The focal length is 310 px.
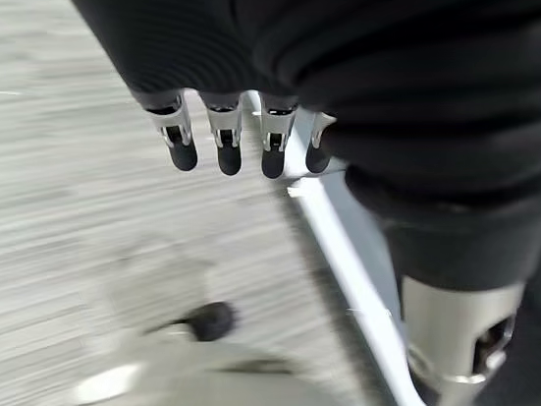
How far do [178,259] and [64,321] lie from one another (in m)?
0.215

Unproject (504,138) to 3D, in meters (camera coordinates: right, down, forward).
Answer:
(0.031, -0.009, 0.040)

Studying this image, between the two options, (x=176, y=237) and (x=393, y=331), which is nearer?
(x=393, y=331)

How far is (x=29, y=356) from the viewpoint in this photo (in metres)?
0.488

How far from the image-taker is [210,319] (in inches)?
21.38

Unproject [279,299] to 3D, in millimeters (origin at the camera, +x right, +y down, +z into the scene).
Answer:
(18, 197, 607)

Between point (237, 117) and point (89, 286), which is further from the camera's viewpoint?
point (89, 286)

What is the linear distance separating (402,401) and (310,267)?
11.30 inches

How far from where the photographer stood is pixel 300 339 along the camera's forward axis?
581 millimetres

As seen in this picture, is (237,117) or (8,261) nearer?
(237,117)

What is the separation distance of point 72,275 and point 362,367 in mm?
579

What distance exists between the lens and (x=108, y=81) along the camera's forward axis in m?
0.757

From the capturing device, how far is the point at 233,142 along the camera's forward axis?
194 millimetres

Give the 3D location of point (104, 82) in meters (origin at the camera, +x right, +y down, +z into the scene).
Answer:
(-0.398, -0.289, 0.754)

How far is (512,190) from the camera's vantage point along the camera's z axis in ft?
0.133

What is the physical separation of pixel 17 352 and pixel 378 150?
66.7 cm

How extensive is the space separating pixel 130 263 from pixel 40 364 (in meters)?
0.208

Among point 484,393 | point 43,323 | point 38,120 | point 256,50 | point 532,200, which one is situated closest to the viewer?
point 532,200

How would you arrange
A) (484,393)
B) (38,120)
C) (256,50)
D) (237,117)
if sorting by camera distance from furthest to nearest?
1. (38,120)
2. (484,393)
3. (237,117)
4. (256,50)

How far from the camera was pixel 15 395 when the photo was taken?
1.518 ft

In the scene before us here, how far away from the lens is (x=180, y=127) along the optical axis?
0.160 meters

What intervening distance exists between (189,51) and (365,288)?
48.4 centimetres

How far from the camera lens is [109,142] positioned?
68.7cm
